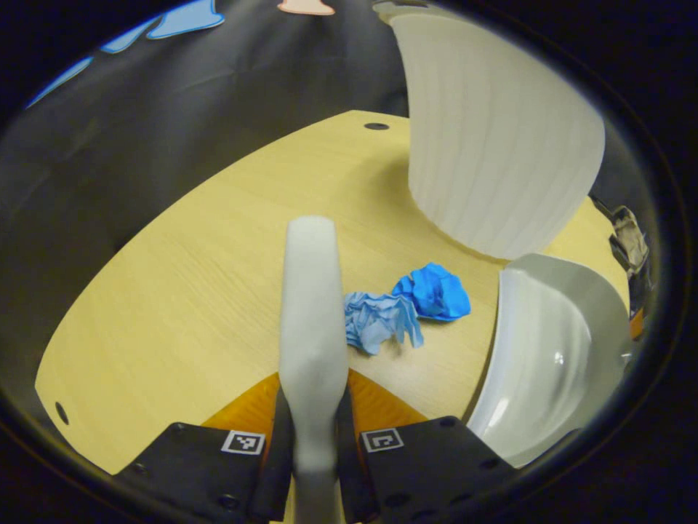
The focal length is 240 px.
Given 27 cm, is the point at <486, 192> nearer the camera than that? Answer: Yes.
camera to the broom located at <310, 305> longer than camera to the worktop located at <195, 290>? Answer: No.
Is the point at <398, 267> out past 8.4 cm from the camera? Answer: Yes.
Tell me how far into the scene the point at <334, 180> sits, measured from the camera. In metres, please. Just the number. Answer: 0.29
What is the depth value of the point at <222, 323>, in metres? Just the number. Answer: 0.17
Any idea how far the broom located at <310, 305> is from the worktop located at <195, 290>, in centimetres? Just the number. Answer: 14
